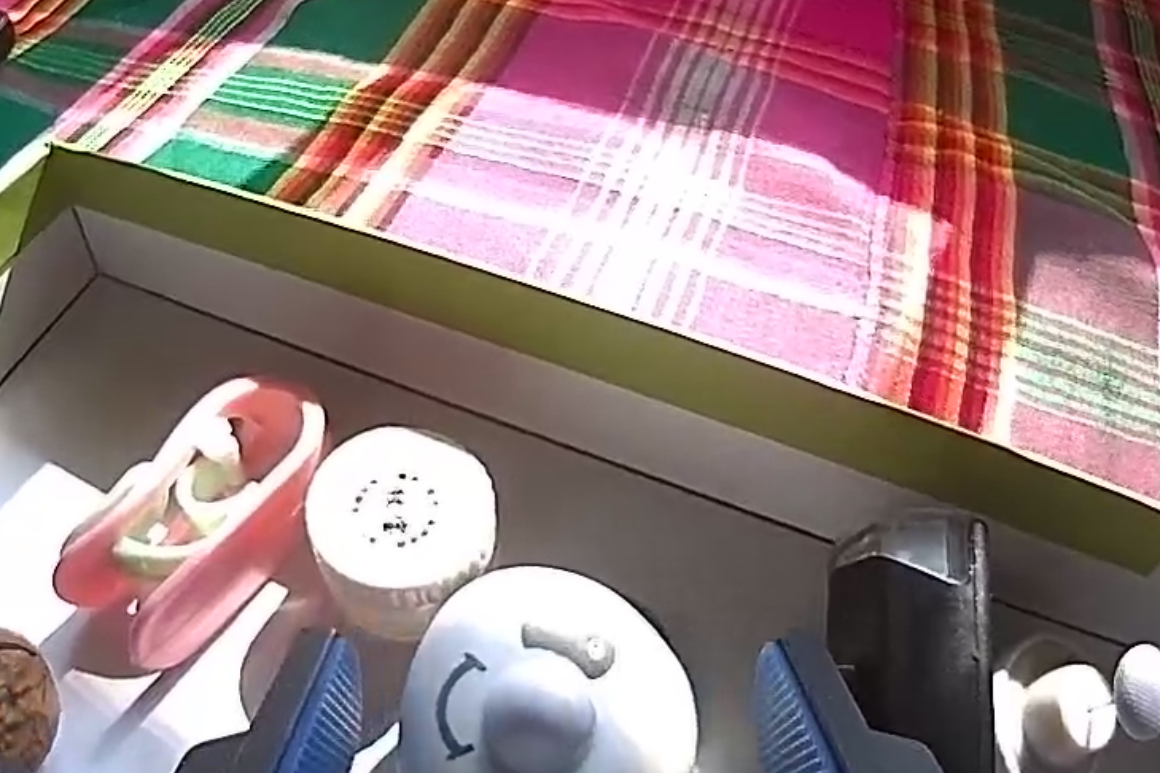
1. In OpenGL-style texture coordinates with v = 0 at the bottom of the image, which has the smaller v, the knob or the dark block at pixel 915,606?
the knob
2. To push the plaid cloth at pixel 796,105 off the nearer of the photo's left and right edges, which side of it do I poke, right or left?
left
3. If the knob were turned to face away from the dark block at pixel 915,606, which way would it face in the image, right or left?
left
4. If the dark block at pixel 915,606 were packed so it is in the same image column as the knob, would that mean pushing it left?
yes
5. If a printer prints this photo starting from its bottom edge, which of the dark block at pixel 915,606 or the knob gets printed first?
the knob
